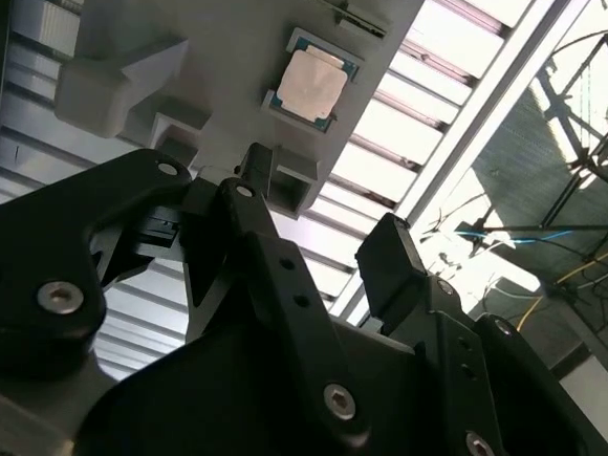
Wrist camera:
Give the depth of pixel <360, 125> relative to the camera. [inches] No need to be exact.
13 inches.

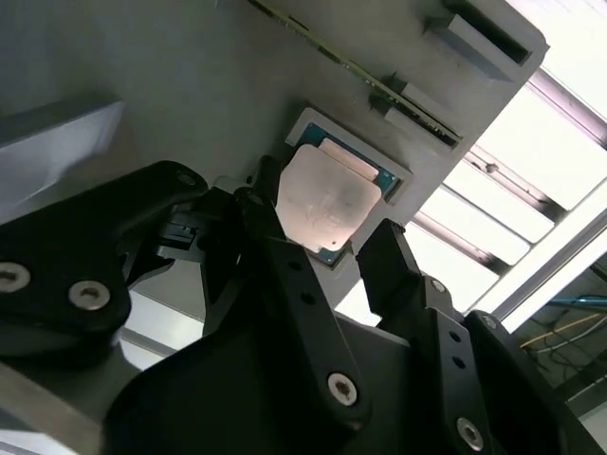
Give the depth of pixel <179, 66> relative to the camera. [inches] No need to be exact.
6 inches.

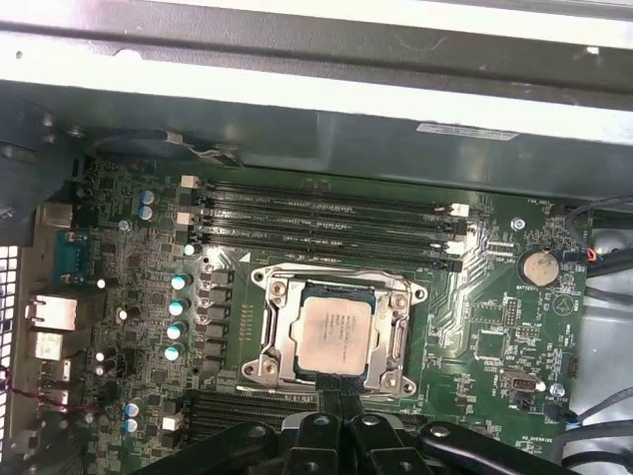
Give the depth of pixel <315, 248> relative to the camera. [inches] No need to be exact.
9 inches.

